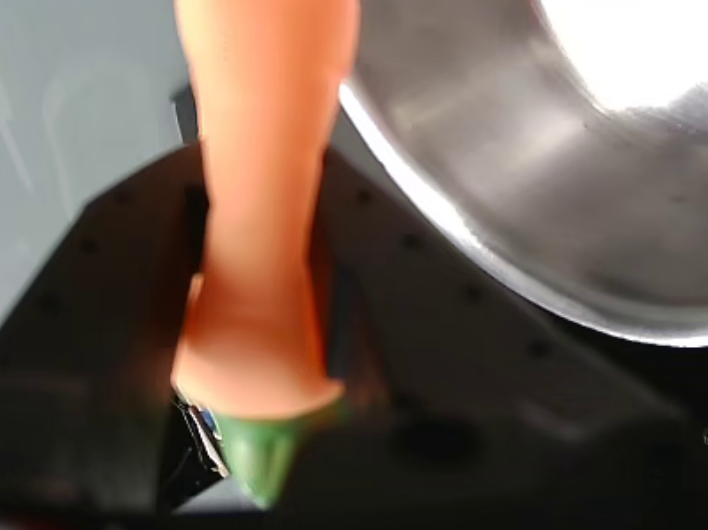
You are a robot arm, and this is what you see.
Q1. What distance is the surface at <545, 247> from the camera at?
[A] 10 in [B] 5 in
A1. A

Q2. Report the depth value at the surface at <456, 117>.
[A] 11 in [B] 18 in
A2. A

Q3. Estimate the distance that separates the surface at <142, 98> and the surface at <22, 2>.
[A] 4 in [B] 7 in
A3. A

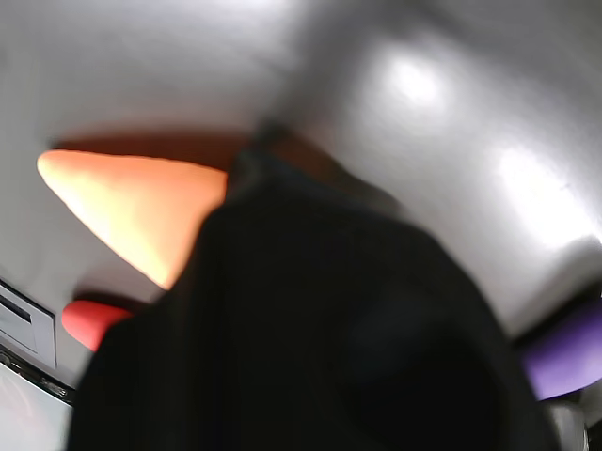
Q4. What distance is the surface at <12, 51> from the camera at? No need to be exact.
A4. 4 in

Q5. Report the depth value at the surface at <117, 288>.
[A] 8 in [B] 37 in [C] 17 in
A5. A

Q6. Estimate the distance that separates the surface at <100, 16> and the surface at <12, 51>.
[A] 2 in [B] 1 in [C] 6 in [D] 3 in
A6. A

